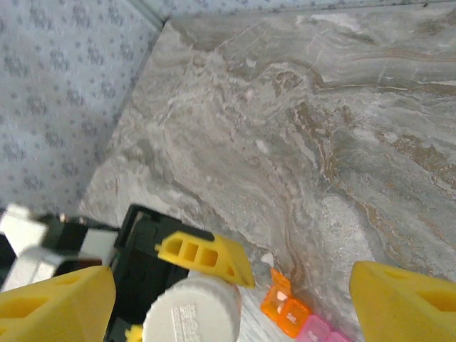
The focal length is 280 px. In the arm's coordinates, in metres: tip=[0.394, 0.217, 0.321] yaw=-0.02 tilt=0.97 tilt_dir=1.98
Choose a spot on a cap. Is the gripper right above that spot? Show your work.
Cap: at (191, 314)
Where the gripper would land: (363, 284)
Error right in the picture ~ -0.033 m
Error up in the picture ~ -0.013 m
Picture right, in the arm's axes = (cos(yaw), sin(yaw)) = (cos(-0.02), sin(-0.02)) = (1.000, -0.020)
Picture up, in the arm's axes = (-sin(yaw), cos(yaw)) = (0.020, 1.000)
Move = error right * picture right + error up * picture up = -0.033 * (1.000, -0.020) + (-0.013) * (0.020, 1.000) = (-0.033, -0.012) m
Goal = tip + move = (0.394, 0.217) + (-0.033, -0.012) = (0.361, 0.205) m
Length of the move = sqrt((-0.033)**2 + (-0.012)**2) = 0.035 m
Lined up (within 0.02 m)? 0.035 >= 0.02, so no
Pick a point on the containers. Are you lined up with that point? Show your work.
Containers: at (296, 317)
Where the gripper would land: (363, 284)
Error right in the picture ~ -0.080 m
Error up in the picture ~ -0.035 m
Picture right, in the arm's axes = (cos(yaw), sin(yaw)) = (cos(-0.02), sin(-0.02)) = (1.000, -0.020)
Picture up, in the arm's axes = (-sin(yaw), cos(yaw)) = (0.020, 1.000)
Move = error right * picture right + error up * picture up = -0.080 * (1.000, -0.020) + (-0.035) * (0.020, 1.000) = (-0.081, -0.033) m
Goal = tip + move = (0.394, 0.217) + (-0.081, -0.033) = (0.313, 0.184) m
Length of the move = sqrt((-0.081)**2 + (-0.033)**2) = 0.087 m
Lined up (within 0.02 m)? 0.087 >= 0.02, so no
